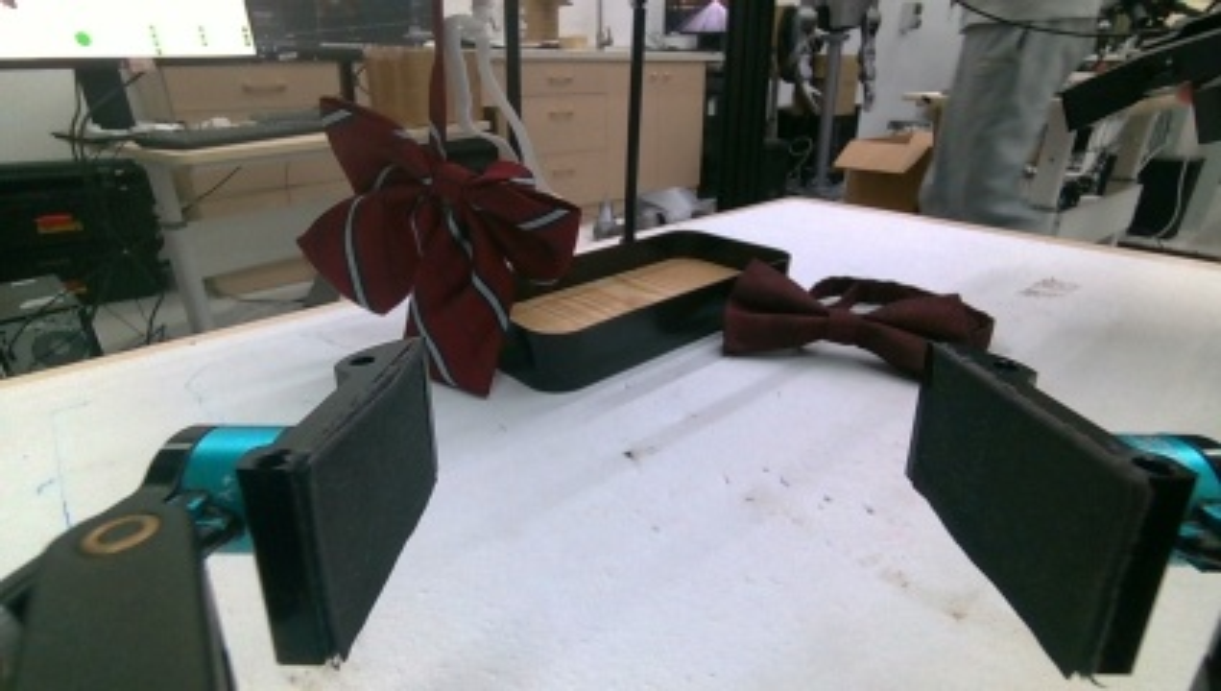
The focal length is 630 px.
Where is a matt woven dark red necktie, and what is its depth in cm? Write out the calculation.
Location: (778, 312)
Edge pixels: (726, 305), (989, 335)
Span in the image = √((989 − 726)² + (335 − 305)²) = 265 px
Actual span ≈ 13.8 cm
Depth = focal length × actual span ÷ span in the image = 630 × 13.8 ÷ 265 = 32.8 cm
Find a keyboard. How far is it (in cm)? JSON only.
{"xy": [266, 131], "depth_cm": 134.0}
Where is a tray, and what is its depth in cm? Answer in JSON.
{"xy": [600, 338], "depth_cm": 29.7}
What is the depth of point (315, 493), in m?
0.07
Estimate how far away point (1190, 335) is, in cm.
35.2
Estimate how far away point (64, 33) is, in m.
1.24
